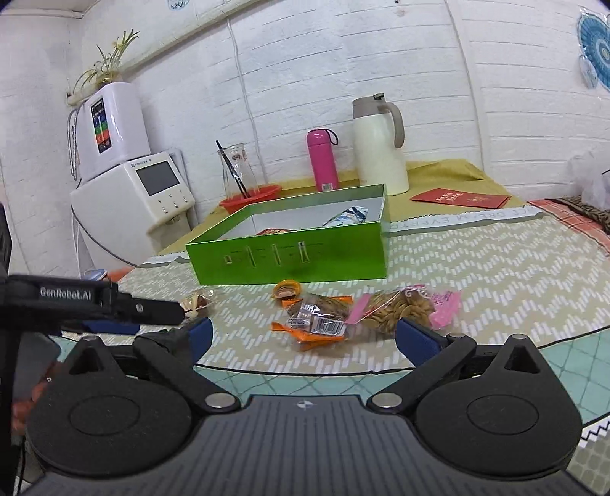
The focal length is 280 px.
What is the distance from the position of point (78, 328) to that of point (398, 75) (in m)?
0.851

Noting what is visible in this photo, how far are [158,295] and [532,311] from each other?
49.8 centimetres

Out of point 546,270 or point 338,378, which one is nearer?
point 338,378

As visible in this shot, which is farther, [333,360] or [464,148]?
[464,148]

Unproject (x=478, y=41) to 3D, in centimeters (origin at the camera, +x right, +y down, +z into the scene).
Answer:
(50.1, -59.9, 54.3)

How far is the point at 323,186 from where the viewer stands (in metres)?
0.759

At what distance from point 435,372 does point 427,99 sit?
813 millimetres

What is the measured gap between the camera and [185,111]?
83.2cm

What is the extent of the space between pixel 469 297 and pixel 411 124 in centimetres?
62.6

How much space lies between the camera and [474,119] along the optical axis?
25.59 inches

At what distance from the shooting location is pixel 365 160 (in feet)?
2.243

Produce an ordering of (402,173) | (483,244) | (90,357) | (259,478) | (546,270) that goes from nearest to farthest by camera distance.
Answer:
(259,478) < (90,357) < (546,270) < (483,244) < (402,173)

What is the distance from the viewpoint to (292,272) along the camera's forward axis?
353 mm

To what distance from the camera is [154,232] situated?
786 mm

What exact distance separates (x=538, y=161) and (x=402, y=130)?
50.0 cm

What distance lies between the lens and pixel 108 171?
737mm

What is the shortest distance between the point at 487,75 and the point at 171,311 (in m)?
0.912

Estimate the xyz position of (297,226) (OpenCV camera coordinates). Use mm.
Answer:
(-15, -42, 555)

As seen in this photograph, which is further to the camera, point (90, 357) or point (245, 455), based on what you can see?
point (90, 357)

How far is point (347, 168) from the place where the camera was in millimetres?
802

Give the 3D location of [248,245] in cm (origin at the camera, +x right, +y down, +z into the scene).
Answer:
(-7.3, -0.4, 35.6)

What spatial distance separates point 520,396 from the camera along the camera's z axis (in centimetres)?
4.5

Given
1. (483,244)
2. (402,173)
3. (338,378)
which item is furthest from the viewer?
(402,173)
